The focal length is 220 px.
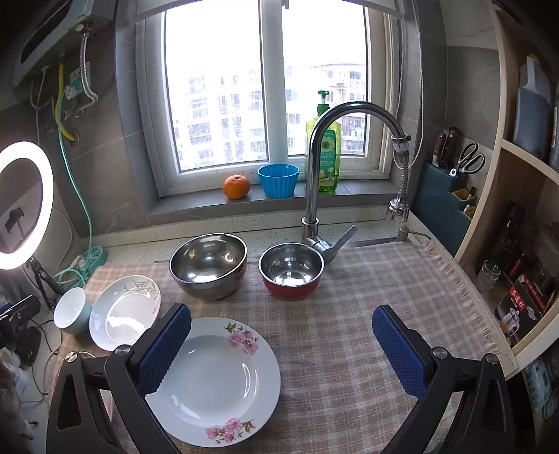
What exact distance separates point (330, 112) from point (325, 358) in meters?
0.39

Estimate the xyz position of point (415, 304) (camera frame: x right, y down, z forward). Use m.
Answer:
(0.262, 0.119, 0.347)

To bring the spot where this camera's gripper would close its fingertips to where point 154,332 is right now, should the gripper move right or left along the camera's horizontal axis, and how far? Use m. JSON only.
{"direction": "left", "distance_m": 0.056}

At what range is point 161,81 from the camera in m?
0.42

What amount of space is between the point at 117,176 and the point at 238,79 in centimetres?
44.0

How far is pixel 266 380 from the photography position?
238 millimetres

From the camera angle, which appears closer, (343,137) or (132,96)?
(132,96)

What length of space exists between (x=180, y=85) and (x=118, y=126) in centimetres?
22.3

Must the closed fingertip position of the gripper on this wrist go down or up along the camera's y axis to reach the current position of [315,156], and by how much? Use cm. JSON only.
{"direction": "up", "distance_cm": 18.7}

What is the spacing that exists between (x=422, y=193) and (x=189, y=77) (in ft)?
2.58

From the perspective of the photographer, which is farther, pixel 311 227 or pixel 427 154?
pixel 427 154

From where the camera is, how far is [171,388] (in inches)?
8.91

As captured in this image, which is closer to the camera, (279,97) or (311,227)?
(311,227)

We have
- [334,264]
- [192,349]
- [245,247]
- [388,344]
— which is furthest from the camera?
[334,264]

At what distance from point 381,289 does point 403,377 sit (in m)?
0.35

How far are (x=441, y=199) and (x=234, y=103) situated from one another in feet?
2.13

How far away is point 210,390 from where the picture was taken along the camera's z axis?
237 mm

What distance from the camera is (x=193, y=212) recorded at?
55.9cm

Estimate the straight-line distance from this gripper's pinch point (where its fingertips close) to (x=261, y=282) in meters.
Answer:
0.28

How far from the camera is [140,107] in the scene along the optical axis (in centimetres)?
43.7

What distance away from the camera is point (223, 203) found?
1.856 feet

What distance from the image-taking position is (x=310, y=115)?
0.58 meters

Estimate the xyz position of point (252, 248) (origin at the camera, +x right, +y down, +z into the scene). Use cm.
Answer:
(-7.2, 1.6, 54.2)

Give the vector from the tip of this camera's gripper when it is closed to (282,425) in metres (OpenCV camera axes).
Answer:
(0.001, 0.201, 0.076)

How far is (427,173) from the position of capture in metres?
0.52

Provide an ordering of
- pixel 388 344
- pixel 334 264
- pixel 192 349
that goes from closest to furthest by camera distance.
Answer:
pixel 388 344
pixel 192 349
pixel 334 264

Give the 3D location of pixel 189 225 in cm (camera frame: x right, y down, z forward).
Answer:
(-25.5, -4.7, 56.9)
